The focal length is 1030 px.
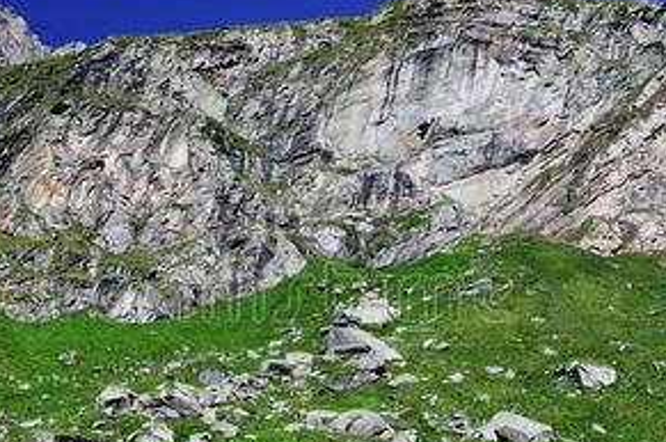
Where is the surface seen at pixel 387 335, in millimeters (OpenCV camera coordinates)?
(3610, 7610, 68399)

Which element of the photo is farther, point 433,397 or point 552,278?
point 552,278

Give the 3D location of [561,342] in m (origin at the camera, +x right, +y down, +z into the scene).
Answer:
(13.71, 7.33, 62.67)

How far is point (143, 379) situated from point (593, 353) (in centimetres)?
2697

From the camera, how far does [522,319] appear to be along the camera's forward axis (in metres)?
67.8

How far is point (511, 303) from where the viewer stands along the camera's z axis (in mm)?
71168

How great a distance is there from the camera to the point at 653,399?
5354 centimetres

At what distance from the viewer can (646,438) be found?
4923 cm

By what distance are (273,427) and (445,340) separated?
57.7ft

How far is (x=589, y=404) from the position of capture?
53132 mm

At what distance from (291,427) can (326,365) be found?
1142 centimetres

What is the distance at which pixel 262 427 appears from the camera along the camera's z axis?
168 ft

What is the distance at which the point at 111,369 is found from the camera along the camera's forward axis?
70.3 meters

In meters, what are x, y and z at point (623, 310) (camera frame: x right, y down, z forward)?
(19.21, 5.98, 69.52)

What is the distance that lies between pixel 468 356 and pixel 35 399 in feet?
87.1

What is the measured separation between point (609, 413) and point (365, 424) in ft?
40.8

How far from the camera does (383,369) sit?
196ft

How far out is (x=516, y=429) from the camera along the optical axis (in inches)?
1899

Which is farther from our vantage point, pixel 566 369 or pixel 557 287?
pixel 557 287

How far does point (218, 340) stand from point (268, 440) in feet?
97.0
